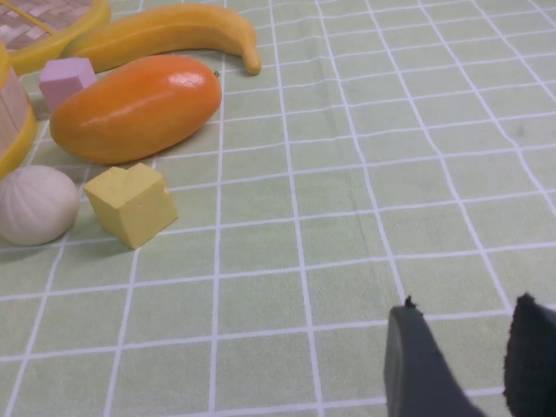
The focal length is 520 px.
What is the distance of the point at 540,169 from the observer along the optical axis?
12.84 inches

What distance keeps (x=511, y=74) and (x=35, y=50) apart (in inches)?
16.38

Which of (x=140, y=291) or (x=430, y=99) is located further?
(x=430, y=99)

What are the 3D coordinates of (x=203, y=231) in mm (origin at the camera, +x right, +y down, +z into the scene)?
(-45, 14, 313)

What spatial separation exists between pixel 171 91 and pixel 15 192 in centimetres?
11.9

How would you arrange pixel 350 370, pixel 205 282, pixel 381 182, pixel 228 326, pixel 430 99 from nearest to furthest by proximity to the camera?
1. pixel 350 370
2. pixel 228 326
3. pixel 205 282
4. pixel 381 182
5. pixel 430 99

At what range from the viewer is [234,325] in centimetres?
26.2

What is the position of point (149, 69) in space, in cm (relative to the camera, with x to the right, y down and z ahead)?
(-8.7, -9.4, 35.6)

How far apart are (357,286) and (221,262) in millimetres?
76

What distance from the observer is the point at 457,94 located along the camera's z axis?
39.3cm

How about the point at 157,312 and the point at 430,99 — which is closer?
the point at 157,312

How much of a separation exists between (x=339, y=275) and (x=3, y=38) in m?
0.423

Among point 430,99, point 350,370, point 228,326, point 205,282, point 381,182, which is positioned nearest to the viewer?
point 350,370

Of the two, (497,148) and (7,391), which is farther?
(497,148)

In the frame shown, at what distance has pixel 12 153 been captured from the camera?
1.237 feet

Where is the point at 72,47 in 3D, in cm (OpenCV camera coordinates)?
(-18.6, -14.6, 47.5)

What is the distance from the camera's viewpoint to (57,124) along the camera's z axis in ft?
1.167

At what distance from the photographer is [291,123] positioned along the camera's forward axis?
1.277 feet

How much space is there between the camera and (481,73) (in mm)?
410

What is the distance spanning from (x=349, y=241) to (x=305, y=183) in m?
0.058

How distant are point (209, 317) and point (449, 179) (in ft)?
0.555

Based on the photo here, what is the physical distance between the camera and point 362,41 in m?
0.468

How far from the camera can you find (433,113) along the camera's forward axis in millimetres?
379
